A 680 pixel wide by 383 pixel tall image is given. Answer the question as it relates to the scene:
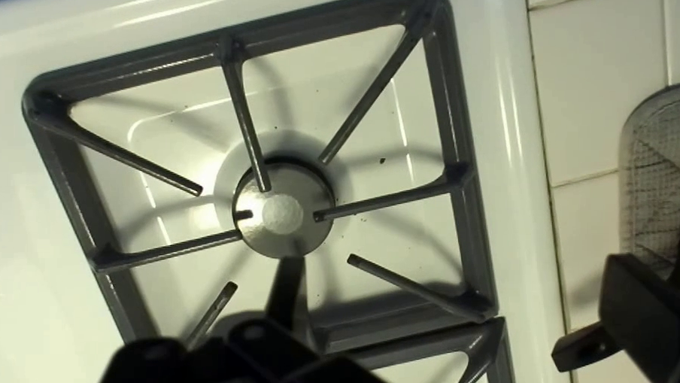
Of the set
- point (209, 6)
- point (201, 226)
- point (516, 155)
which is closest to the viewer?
point (209, 6)

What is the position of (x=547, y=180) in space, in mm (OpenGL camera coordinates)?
(139, 7, -366)

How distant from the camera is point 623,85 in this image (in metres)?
0.345

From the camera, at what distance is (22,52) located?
1.080ft

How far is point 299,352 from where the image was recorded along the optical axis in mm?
106

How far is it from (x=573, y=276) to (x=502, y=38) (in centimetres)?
17.3

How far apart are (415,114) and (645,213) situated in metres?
0.166

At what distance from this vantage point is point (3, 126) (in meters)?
0.348

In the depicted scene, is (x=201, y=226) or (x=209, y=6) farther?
(x=201, y=226)

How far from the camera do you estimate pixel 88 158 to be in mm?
370

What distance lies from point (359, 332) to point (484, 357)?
91 millimetres

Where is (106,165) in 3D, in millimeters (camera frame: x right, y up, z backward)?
(-156, 17, -375)

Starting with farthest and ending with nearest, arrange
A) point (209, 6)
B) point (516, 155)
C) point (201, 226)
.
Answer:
point (201, 226) → point (516, 155) → point (209, 6)

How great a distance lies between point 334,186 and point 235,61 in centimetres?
11.3

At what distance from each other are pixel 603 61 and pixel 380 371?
27.4 centimetres

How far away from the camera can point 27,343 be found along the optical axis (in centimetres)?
40.3

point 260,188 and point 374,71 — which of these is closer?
point 260,188

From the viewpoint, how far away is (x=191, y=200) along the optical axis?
0.391m

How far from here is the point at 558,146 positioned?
35.6cm

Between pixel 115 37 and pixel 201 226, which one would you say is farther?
pixel 201 226

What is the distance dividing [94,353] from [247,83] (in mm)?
228

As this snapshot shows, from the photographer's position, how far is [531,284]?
0.389 m

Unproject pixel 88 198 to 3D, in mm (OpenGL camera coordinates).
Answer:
(-167, -5, -371)
